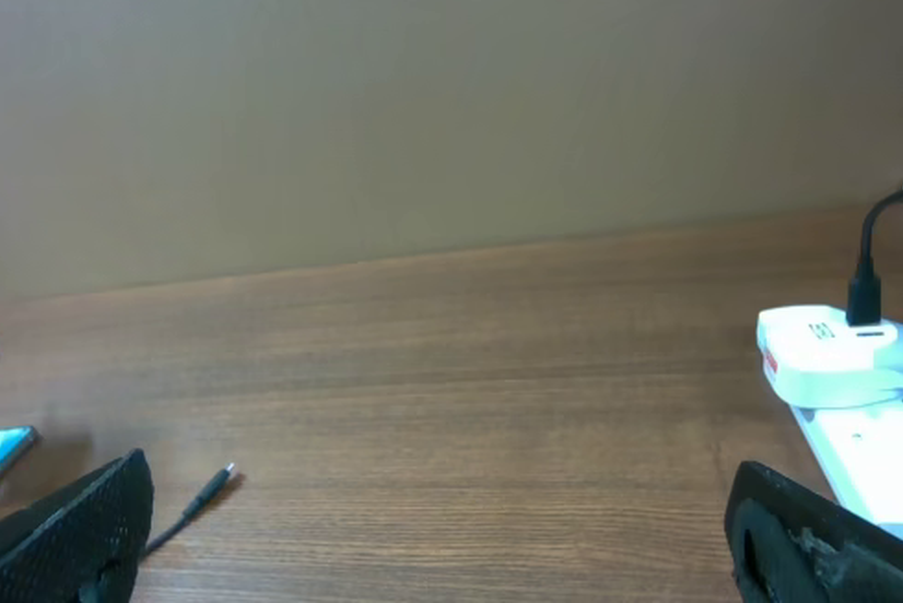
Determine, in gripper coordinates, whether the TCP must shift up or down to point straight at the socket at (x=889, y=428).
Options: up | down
down

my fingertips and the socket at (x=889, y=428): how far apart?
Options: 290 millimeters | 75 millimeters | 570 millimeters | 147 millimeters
290 millimeters

